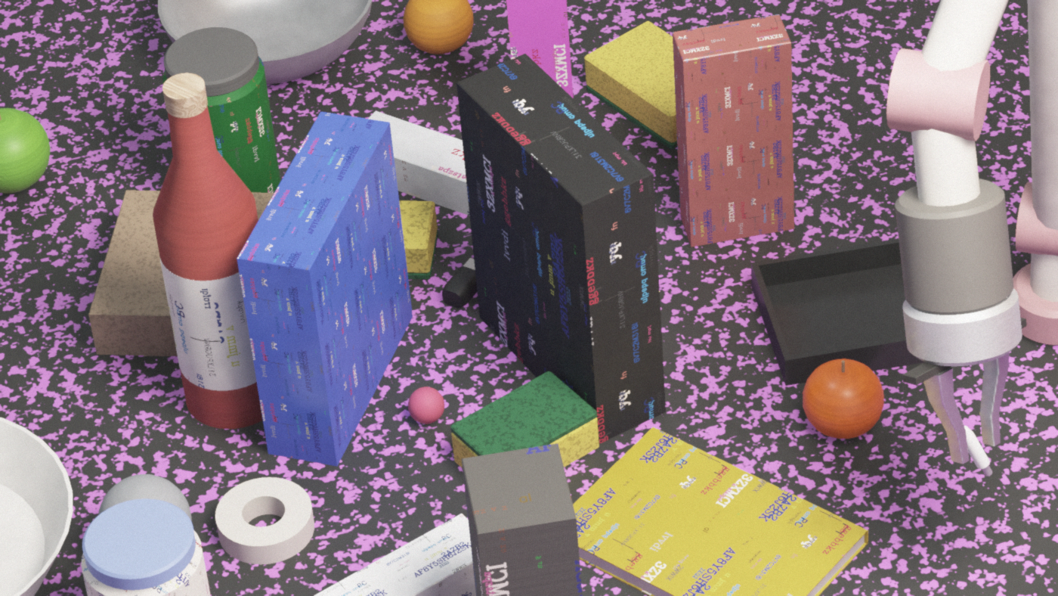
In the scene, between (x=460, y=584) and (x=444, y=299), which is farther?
(x=444, y=299)

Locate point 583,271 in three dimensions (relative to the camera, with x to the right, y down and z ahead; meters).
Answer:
(0.039, -0.019, 2.437)

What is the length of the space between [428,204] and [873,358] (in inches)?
15.23

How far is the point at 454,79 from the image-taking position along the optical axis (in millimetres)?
2891

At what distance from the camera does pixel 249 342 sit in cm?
253.6

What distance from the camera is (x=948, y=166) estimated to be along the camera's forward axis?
2210mm

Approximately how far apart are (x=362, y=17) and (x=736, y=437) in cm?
55.6

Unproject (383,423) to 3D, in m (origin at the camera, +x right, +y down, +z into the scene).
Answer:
(-0.110, 0.095, 2.578)

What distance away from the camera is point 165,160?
2834 mm

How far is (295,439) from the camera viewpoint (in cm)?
254.0

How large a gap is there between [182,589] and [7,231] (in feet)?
1.72

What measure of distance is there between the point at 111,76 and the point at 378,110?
243mm

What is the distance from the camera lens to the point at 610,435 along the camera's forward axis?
254.7 centimetres

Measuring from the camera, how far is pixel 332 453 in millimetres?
2537

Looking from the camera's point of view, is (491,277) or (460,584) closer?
(460,584)

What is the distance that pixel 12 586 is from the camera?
2.47 metres

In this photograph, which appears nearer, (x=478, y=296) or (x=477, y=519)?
(x=477, y=519)
